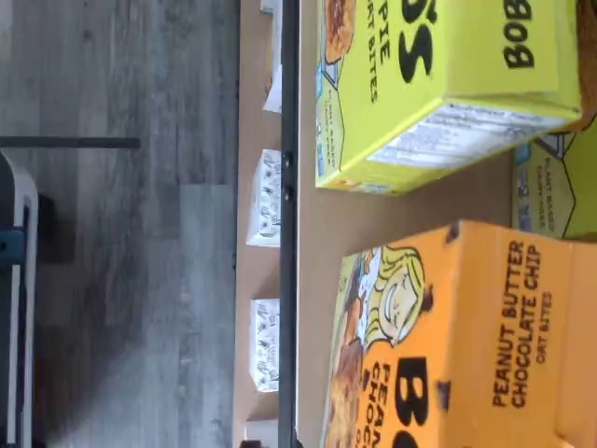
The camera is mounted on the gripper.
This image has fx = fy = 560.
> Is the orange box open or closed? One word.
Closed
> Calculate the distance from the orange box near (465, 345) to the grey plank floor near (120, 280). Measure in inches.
About 35.7 inches apart.
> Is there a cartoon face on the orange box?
Yes, a smiling cartoon face with yellow hair is printed on it.
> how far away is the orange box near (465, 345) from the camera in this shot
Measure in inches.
6.3 inches, roughly.
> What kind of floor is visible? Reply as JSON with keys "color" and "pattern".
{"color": "grey", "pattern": "wood planks"}
